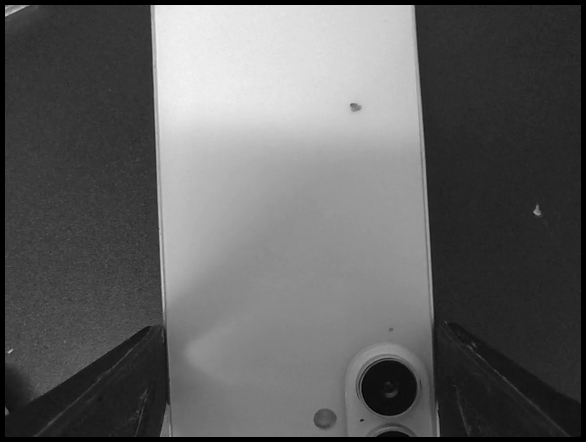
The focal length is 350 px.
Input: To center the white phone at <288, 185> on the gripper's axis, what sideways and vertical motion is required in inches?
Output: 0.1 to the left; 1.6 up
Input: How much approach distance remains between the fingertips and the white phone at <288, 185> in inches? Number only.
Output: 0.7
